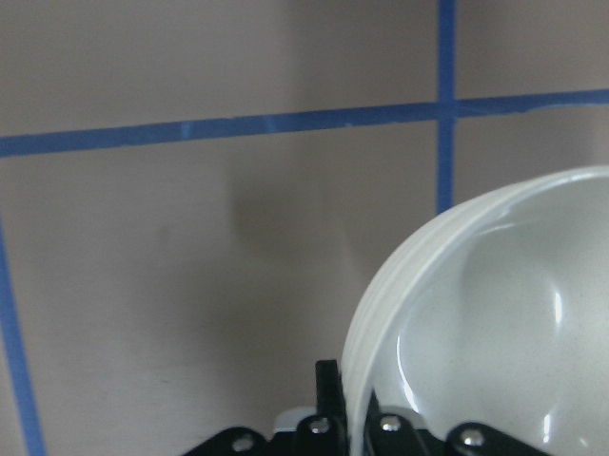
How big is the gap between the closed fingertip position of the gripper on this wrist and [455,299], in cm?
7.1

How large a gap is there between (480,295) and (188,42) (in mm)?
189

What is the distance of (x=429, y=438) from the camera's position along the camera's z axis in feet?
0.373

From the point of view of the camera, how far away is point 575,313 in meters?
0.196

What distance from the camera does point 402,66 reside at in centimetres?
24.2

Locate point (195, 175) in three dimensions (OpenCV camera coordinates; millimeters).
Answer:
(-59, -29, 235)

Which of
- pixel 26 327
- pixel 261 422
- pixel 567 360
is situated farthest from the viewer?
pixel 261 422

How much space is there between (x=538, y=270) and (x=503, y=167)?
86mm

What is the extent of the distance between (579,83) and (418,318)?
0.597ft

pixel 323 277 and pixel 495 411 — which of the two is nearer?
pixel 495 411

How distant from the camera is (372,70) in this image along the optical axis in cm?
24.0

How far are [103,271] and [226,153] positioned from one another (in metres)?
0.091

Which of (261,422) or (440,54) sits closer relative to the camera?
(440,54)

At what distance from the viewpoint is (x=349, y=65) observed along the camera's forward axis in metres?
0.238

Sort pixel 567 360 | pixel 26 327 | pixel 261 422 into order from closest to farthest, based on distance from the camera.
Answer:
1. pixel 567 360
2. pixel 26 327
3. pixel 261 422

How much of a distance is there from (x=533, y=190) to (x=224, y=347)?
0.182 m

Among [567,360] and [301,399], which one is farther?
[301,399]

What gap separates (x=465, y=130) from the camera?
25.4cm

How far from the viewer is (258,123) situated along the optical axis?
237mm

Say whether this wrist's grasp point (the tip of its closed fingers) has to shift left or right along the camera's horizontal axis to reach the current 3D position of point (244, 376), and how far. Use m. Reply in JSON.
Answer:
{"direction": "left", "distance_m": 0.050}

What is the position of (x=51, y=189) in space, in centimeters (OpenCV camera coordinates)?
(-13.0, -2.1, 22.5)

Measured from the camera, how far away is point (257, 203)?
243mm

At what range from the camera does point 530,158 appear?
26.3 cm

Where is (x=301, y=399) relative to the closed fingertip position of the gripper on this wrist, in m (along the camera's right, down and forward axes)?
(-0.016, 0.046, 0.109)

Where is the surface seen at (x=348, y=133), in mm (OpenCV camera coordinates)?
(23, -53, 244)

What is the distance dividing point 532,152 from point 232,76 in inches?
7.06

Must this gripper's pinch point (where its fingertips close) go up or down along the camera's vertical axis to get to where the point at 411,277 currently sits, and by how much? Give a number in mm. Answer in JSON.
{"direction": "up", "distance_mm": 43}
